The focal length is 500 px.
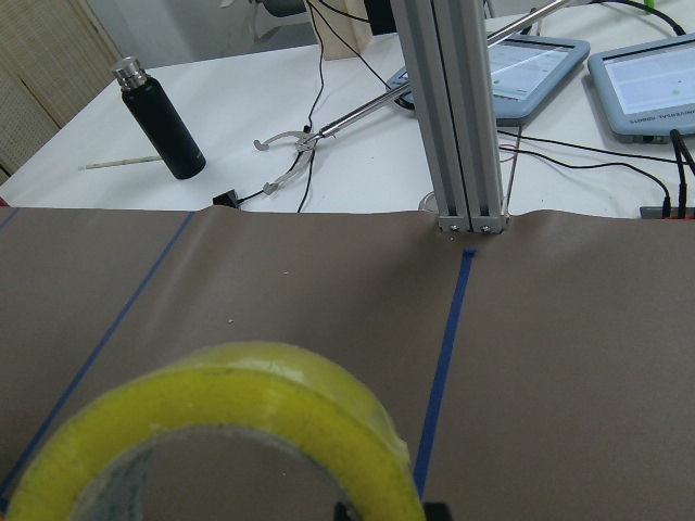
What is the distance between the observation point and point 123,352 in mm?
564

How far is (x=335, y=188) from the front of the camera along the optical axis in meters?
0.822

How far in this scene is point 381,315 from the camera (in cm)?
49.2

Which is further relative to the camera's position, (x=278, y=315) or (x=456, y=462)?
(x=278, y=315)

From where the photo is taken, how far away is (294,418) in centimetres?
11.0

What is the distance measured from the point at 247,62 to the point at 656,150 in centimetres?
97.3

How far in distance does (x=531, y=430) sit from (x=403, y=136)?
1.954 ft

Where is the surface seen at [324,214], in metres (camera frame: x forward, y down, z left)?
(0.620, -0.055, 0.029)

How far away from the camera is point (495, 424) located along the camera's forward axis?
389 millimetres

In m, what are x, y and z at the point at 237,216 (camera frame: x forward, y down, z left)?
(0.667, -0.056, 0.147)

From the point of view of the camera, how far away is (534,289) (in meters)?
0.460

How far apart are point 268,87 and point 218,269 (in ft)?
2.198

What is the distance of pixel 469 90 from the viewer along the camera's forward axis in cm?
40.7

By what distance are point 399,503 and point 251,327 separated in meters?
0.435

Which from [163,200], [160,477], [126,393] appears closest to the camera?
[126,393]

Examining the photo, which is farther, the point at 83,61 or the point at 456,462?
the point at 83,61

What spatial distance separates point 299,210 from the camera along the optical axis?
80.9 centimetres

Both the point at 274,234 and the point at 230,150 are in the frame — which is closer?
the point at 274,234

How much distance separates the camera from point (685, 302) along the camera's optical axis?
0.409 m

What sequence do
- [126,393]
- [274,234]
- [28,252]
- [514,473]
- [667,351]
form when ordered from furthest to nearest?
[28,252] → [274,234] → [667,351] → [514,473] → [126,393]

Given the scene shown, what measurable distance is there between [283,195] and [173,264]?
0.262 m

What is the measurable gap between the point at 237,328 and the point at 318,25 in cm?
82.8

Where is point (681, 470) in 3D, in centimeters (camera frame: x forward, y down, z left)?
(33.3, 14.2, -22.3)
